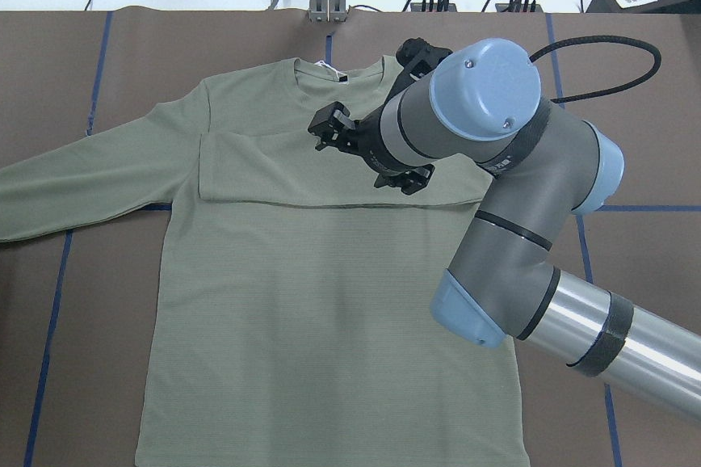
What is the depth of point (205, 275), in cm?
85.3
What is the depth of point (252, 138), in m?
0.929
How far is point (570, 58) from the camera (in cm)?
100.7
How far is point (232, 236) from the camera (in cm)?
87.6
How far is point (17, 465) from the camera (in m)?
0.758
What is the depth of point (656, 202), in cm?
90.4
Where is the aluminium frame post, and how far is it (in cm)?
(327, 3), 99.1 cm
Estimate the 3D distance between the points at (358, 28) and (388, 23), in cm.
5.8
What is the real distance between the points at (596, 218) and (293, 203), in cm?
48.1
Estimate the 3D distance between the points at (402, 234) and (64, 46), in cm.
69.8
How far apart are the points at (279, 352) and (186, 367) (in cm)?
13.4
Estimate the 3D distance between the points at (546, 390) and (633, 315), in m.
0.338
